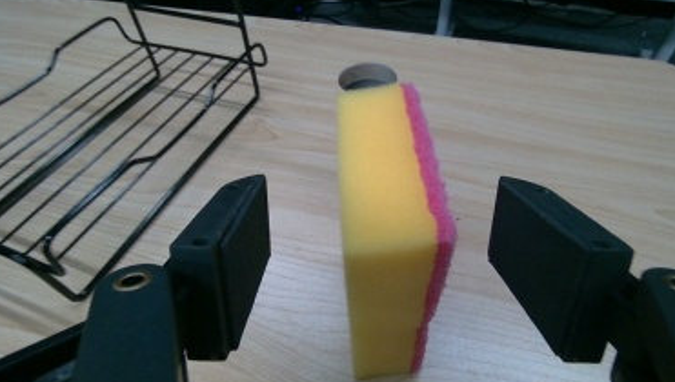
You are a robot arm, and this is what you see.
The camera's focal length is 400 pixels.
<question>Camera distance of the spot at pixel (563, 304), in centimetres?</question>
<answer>It's roughly 7.5 cm from the lens.</answer>
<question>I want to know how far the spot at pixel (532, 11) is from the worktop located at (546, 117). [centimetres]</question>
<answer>About 176.9 cm, straight-line.</answer>
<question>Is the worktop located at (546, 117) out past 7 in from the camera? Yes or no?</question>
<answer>Yes</answer>
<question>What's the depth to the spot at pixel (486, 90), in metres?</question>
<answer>Its depth is about 0.314 m.</answer>
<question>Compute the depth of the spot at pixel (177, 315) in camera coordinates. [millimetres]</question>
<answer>About 62 mm.</answer>
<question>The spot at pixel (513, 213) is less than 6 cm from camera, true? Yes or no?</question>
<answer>No</answer>
